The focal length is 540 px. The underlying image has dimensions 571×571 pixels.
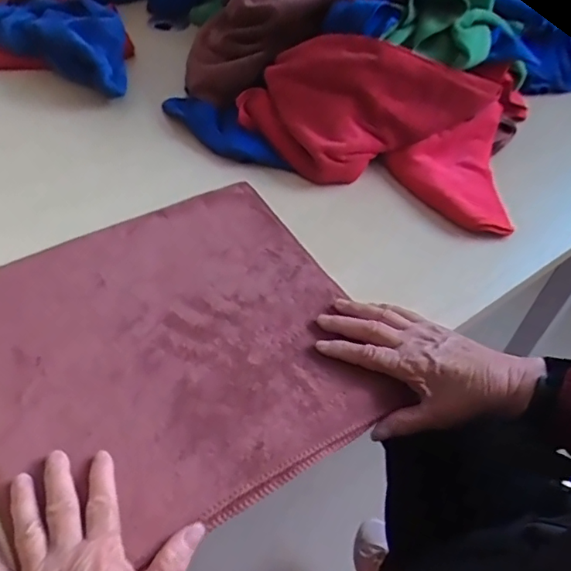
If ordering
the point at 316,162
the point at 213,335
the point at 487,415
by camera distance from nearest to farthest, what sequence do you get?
the point at 487,415 → the point at 213,335 → the point at 316,162

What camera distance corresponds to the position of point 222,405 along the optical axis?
0.433m

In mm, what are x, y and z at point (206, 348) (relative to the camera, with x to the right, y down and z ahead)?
(-68, 55, 469)

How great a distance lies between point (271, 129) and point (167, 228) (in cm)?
20.1

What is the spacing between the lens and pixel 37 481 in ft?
1.251

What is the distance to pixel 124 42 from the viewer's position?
789 millimetres

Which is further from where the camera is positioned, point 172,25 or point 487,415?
point 172,25

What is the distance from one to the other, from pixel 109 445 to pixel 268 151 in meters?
0.393

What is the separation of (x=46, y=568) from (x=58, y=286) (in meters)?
0.256

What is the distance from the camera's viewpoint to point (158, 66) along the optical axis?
3.169 feet

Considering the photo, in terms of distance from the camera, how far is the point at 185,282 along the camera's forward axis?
52.1cm

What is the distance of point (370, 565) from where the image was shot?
0.852 metres

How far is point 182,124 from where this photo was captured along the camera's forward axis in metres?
0.722

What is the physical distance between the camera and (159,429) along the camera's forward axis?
16.34 inches

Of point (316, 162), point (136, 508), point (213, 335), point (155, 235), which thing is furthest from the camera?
point (316, 162)

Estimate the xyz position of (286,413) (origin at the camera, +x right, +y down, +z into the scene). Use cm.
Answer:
(0.1, 10.2, 43.3)

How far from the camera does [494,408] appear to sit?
1.413 feet

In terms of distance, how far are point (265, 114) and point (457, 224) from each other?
0.887ft

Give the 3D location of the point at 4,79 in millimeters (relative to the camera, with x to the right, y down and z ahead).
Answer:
(-385, -282, 741)

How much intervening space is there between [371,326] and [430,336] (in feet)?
0.168

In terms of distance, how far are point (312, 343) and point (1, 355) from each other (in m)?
0.262

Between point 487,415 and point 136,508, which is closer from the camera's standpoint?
point 136,508

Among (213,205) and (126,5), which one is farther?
(126,5)
